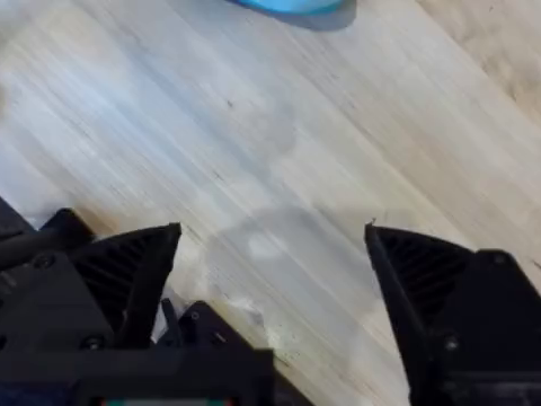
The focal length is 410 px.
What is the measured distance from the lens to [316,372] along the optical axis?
448 millimetres

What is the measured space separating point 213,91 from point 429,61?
229 mm

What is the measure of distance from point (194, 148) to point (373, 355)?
29.3 centimetres

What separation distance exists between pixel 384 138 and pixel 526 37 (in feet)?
0.595

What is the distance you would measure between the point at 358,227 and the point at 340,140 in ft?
0.308

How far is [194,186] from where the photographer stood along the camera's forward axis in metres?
0.436

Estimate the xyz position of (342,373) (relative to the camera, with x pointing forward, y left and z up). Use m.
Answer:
(0.448, -0.077, -0.184)

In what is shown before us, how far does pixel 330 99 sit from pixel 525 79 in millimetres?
206

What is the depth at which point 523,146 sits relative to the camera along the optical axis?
0.435 meters

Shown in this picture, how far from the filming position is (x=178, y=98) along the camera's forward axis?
0.431m

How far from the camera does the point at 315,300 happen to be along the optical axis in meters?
0.443

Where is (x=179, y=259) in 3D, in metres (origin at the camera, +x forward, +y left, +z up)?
(0.440, 0.097, -0.061)

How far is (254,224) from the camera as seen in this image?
43.8 cm

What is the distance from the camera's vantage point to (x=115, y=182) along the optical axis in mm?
436

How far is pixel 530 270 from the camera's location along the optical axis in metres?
0.444

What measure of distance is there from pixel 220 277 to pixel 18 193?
0.761 feet

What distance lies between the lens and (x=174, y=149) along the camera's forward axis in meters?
0.434

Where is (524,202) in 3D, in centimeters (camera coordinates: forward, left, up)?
(43.8, -27.0, 0.1)
